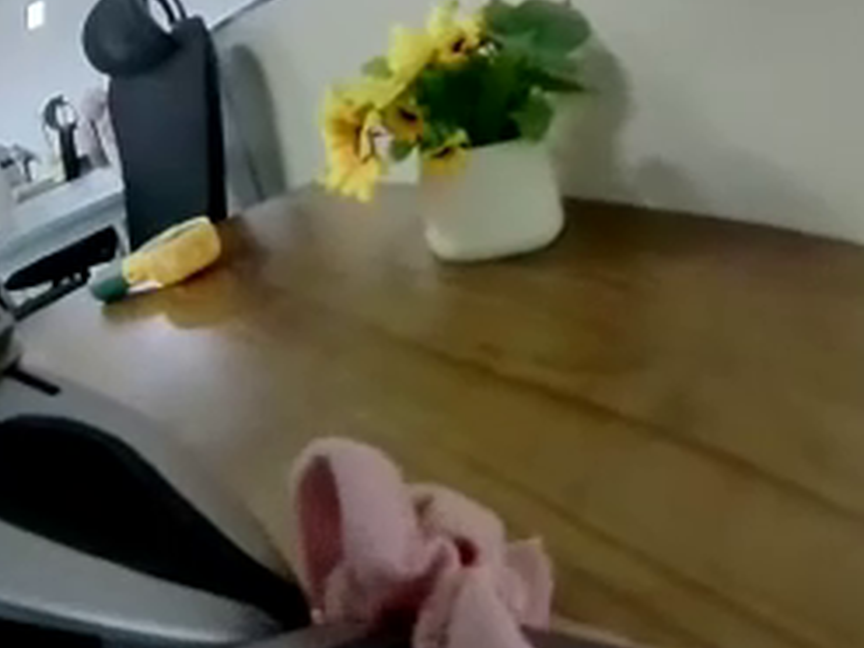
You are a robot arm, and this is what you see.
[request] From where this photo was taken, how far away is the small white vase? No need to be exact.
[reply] 35 centimeters.
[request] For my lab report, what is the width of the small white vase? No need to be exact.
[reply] 10 centimeters.
